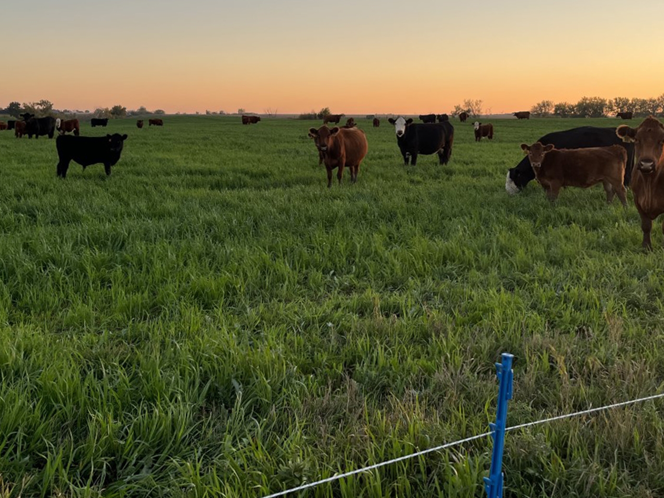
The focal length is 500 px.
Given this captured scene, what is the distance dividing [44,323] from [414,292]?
9.78 feet

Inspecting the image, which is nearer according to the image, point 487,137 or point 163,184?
point 163,184

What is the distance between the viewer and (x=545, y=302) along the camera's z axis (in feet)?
13.8

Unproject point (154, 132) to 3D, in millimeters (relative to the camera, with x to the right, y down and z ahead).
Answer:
(-12655, -8293, 34968)

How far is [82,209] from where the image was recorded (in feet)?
24.9

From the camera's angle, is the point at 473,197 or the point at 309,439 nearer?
the point at 309,439

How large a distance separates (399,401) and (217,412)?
953 mm

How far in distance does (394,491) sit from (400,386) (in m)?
0.85

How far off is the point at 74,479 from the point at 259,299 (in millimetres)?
2341

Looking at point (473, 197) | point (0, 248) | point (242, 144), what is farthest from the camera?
point (242, 144)

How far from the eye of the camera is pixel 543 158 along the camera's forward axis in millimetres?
9541

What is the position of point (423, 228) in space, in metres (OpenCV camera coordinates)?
(1.27, -0.29, 7.05)

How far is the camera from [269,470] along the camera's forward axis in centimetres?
207

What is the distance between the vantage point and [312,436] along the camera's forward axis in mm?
2342

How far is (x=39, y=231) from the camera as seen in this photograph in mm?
6030

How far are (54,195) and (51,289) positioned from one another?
17.3ft

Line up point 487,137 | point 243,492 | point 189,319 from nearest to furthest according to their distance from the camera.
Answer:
1. point 243,492
2. point 189,319
3. point 487,137

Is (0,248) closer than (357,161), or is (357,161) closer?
(0,248)

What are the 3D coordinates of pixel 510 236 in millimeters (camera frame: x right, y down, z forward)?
(2236, -160, 6399)

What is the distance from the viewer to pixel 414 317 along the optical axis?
392cm

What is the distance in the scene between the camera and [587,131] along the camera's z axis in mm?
11704

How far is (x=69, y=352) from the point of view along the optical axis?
3.00 m

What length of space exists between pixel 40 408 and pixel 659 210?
6.45 meters
